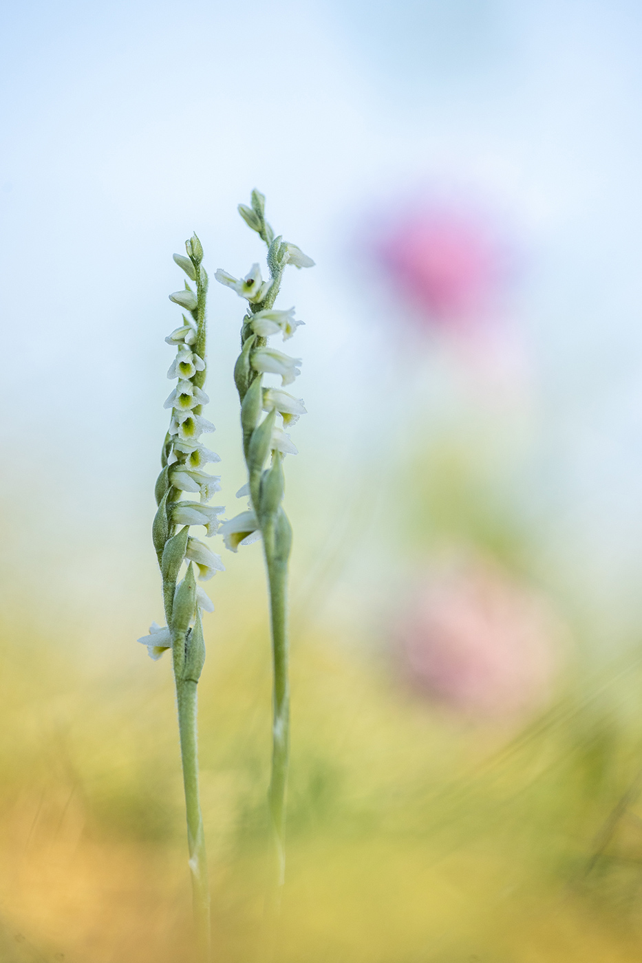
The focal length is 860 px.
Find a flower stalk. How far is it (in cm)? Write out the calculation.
Location: (191, 558)
Edges: (185, 245), (202, 962)
Span in pixels = √((202 - 185)² + (962 - 245)²) = 717 px
True span ≈ 12.1 cm
Distance = focal length · true span / span in pixels = 860 · 12.1 / 717 = 14.5 cm
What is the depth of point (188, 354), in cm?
14.5
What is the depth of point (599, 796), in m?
0.225
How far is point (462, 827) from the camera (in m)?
0.208
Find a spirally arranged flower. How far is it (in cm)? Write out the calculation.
Location: (269, 470)
Edges: (254, 190), (279, 884)
Span in pixels = √((279 - 254)² + (884 - 190)²) = 694 px
True span ≈ 11.2 cm
Distance = focal length · true span / span in pixels = 860 · 11.2 / 694 = 13.9 cm
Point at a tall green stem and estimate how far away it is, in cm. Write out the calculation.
Location: (278, 698)
Edges: (272, 522), (278, 900)
Span in pixels = √((278 - 272)² + (900 - 522)²) = 378 px
True span ≈ 5.8 cm
Distance = focal length · true span / span in pixels = 860 · 5.8 / 378 = 13.2 cm
